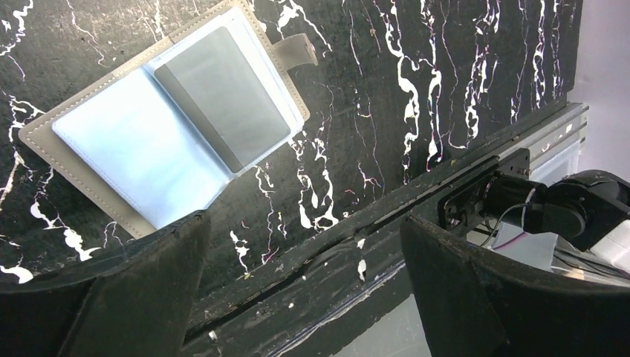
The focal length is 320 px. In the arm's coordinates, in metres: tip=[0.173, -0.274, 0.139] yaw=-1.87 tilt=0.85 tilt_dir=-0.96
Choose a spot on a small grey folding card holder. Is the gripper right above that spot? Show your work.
Small grey folding card holder: pixel (149, 140)
Going straight down, the gripper lands at: (221, 177)
Offset right in the picture ~ -0.047 m
Offset up in the picture ~ 0.030 m
Picture right, in the arm's axes = (cos(yaw), sin(yaw)) = (cos(-1.87), sin(-1.87)) = (-0.295, -0.956)
Picture up, in the arm's axes = (-sin(yaw), cos(yaw)) = (0.956, -0.295)
Move = offset right * picture right + offset up * picture up = -0.047 * (-0.295, -0.956) + 0.030 * (0.956, -0.295) = (0.043, 0.036) m
New position = tip + move = (0.173, -0.274) + (0.043, 0.036) = (0.216, -0.238) m
Length of the move = sqrt(0.043**2 + 0.036**2) = 0.056 m
Lined up (within 0.02 m)? 0.056 >= 0.02, so no
